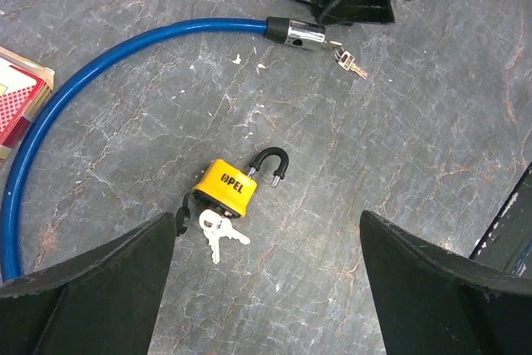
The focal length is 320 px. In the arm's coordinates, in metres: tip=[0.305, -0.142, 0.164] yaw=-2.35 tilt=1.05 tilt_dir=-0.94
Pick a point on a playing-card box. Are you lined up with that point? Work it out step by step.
Playing-card box: pixel (3, 84)
Where the gripper would land if lowered straight down: (223, 222)
Gap right in the picture: about -0.170 m
Gap up in the picture: about 0.102 m
Picture right, in the arm's axes = (cos(yaw), sin(yaw)) = (cos(-2.35), sin(-2.35)) = (-0.703, -0.711)
Picture up, in the arm's axes = (-sin(yaw), cos(yaw)) = (0.711, -0.703)
Move = gap right * picture right + gap up * picture up = -0.170 * (-0.703, -0.711) + 0.102 * (0.711, -0.703) = (0.192, 0.049) m
New position = tip + move = (0.305, -0.142) + (0.192, 0.049) = (0.497, -0.093) m
Distance to move = sqrt(0.192^2 + 0.049^2) = 0.198 m
Lined up (within 0.02 m)? 0.198 >= 0.02, so no
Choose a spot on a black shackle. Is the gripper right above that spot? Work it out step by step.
Black shackle: pixel (273, 151)
Where the gripper would land if lowered straight down: (223, 222)
Gap right in the picture: about 0.044 m
Gap up in the picture: about 0.066 m
Picture right, in the arm's axes = (cos(yaw), sin(yaw)) = (cos(-2.35), sin(-2.35)) = (-0.703, -0.711)
Picture up, in the arm's axes = (-sin(yaw), cos(yaw)) = (0.711, -0.703)
Move = gap right * picture right + gap up * picture up = 0.044 * (-0.703, -0.711) + 0.066 * (0.711, -0.703) = (0.016, -0.078) m
New position = tip + move = (0.305, -0.142) + (0.016, -0.078) = (0.321, -0.220) m
Distance to move = sqrt(0.016^2 + (-0.078)^2) = 0.080 m
Lined up (within 0.02 m)? 0.080 >= 0.02, so no
